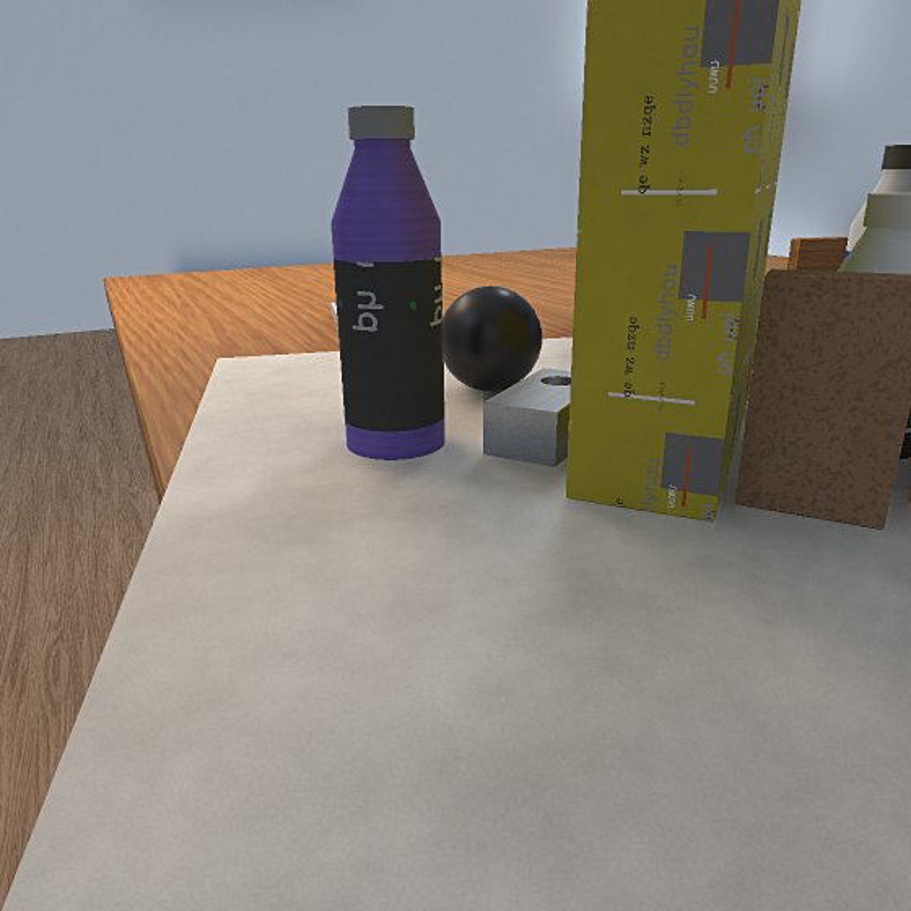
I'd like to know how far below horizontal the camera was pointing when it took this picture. 21 deg
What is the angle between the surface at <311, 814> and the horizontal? 0 deg
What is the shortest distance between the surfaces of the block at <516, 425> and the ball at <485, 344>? 27 millimetres
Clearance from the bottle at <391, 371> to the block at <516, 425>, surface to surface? 23 millimetres
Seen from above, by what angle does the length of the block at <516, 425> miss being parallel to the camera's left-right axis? 61 deg
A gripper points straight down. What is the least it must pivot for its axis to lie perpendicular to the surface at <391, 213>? 68 deg
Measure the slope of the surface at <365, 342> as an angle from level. 90 deg
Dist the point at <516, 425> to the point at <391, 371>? 66 millimetres
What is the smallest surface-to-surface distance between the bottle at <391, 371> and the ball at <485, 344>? 54 millimetres
